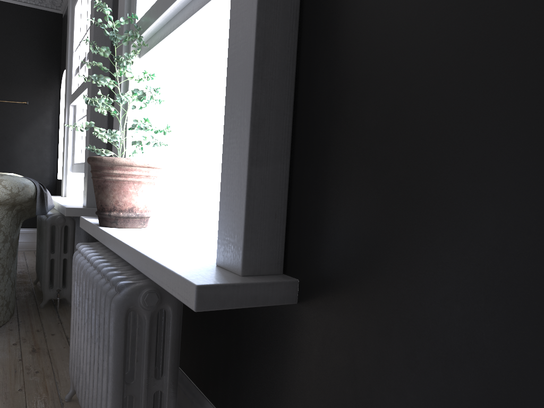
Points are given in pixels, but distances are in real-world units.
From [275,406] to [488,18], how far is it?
1125mm

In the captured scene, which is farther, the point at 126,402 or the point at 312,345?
the point at 126,402

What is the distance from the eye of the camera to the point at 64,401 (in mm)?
2413

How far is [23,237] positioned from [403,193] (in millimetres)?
7164

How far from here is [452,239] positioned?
2.80ft

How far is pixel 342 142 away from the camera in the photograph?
1136mm

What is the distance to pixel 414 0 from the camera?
0.95 m

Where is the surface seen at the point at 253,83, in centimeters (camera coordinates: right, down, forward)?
(-5, -35, 126)

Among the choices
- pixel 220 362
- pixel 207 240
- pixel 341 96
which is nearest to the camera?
pixel 341 96

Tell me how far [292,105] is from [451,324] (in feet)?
2.43

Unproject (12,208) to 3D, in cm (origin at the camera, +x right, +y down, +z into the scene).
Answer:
(-191, -4, 346)

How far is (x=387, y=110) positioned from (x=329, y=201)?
0.27 meters

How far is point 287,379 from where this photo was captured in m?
1.33

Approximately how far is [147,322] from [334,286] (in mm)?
749

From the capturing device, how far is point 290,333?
1317 millimetres

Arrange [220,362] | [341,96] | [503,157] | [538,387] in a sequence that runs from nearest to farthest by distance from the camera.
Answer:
[538,387]
[503,157]
[341,96]
[220,362]

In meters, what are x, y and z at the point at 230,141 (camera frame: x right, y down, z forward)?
(-0.12, -0.21, 1.37)

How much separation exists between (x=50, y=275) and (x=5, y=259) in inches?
37.4

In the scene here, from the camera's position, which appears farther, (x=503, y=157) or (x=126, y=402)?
(x=126, y=402)

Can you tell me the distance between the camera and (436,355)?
88 centimetres

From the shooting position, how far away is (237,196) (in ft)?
4.32

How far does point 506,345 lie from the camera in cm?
76

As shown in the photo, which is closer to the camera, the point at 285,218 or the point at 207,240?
the point at 285,218
